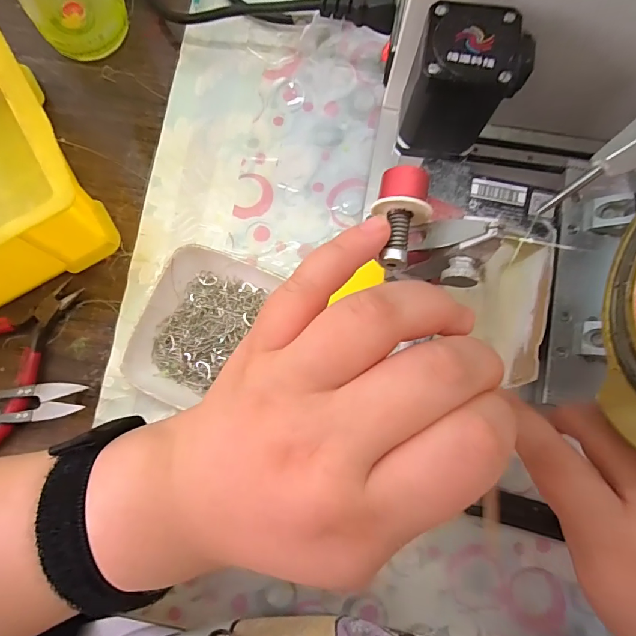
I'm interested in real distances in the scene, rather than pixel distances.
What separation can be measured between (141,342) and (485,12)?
0.247 meters

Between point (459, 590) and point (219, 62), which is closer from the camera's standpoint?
point (459, 590)

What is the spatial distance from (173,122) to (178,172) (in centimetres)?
4.0

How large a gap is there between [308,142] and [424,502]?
0.867ft

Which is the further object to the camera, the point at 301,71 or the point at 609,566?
the point at 301,71

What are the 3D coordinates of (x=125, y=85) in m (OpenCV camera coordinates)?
(-0.147, -0.177, 0.310)

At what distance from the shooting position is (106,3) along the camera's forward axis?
0.284 m

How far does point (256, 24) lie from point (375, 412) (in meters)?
0.334

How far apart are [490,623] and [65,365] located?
0.309m

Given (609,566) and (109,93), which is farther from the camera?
(109,93)

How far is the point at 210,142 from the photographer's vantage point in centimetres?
30.0

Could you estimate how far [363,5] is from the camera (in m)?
0.259

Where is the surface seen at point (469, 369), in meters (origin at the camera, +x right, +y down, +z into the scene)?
(0.039, 0.013, 0.112)

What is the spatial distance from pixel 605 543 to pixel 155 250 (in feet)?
0.944

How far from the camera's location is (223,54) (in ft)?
1.039

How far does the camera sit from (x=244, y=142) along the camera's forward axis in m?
0.302

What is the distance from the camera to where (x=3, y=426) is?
248 mm

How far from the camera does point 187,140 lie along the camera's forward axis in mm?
301

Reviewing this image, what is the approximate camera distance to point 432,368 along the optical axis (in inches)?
4.36

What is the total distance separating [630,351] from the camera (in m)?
0.163

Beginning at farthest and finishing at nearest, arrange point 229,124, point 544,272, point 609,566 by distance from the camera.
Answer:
point 229,124
point 544,272
point 609,566

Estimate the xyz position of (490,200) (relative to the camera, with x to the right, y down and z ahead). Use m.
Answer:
(0.091, -0.063, 0.230)

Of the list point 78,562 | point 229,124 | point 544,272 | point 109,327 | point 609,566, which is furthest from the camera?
point 229,124
